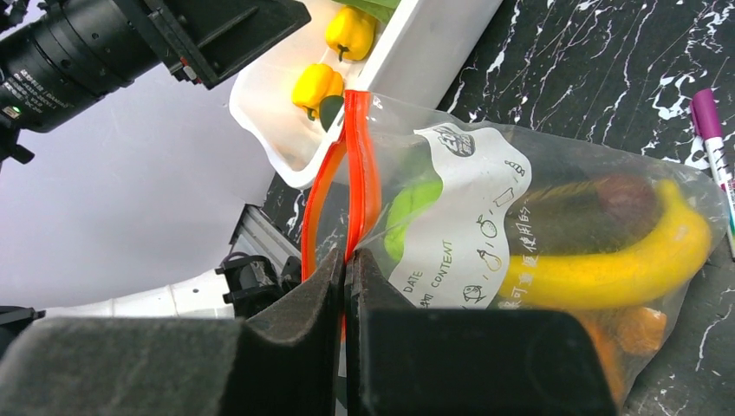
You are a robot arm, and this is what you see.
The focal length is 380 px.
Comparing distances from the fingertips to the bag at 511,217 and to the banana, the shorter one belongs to the bag.
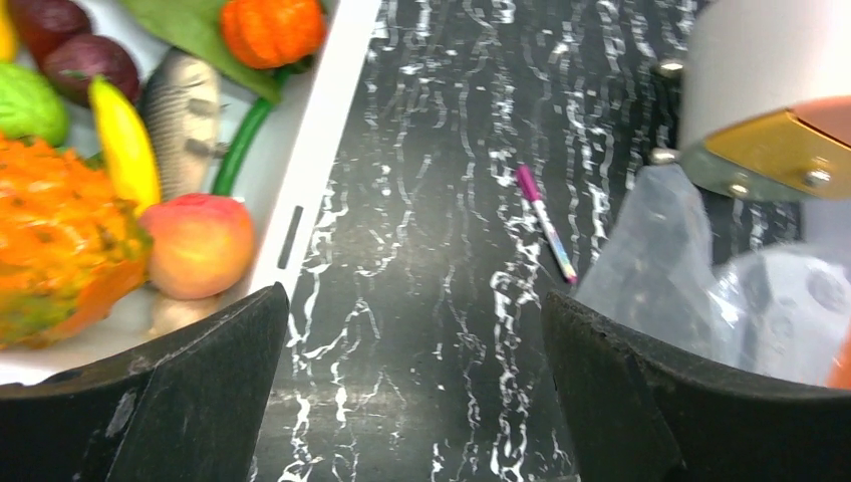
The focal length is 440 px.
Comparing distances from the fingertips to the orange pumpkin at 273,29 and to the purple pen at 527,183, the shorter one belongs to the orange pumpkin.
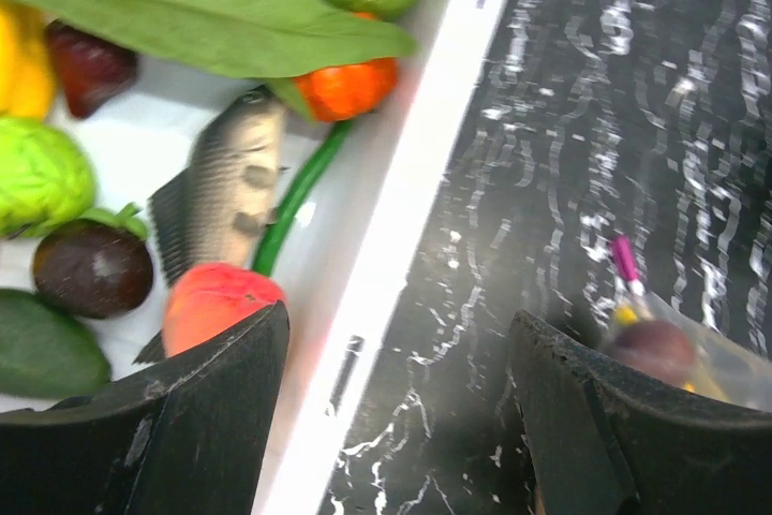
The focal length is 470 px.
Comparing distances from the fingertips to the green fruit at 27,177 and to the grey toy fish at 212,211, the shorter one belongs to the grey toy fish.
